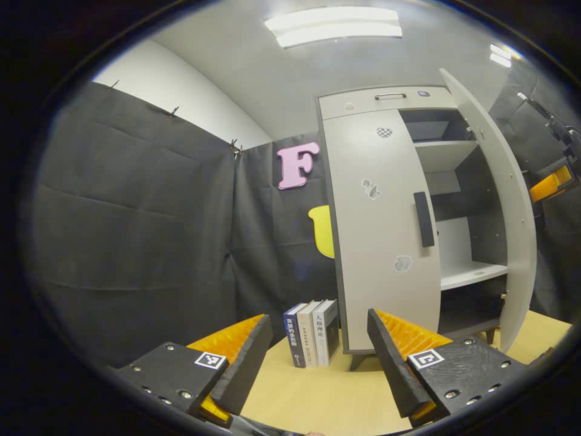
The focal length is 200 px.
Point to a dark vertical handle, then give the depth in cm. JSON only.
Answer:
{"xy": [423, 218], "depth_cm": 37.9}

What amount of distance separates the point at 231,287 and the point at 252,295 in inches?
5.53

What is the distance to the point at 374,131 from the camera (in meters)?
0.487

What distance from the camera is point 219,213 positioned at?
3.719 feet

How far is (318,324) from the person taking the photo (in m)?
0.541

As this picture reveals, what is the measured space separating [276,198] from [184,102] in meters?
1.299

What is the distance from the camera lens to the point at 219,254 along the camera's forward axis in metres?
1.064

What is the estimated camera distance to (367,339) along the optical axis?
399 mm

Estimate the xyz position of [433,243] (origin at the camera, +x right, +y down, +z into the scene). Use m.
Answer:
(0.327, 0.067, 0.356)

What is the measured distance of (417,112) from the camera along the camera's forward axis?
1.489 ft

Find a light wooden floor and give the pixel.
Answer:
(319,393)

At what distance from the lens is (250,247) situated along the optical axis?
116.3cm

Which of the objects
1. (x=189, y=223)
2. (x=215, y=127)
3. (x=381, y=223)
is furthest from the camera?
(x=215, y=127)

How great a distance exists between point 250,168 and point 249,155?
0.406 ft

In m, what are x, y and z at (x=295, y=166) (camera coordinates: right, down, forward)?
(0.026, -0.378, 1.205)

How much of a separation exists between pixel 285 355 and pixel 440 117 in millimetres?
1208

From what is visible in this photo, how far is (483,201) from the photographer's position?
38.9 cm

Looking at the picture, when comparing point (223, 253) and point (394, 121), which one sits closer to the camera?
point (394, 121)

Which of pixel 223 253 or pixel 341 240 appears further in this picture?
pixel 223 253
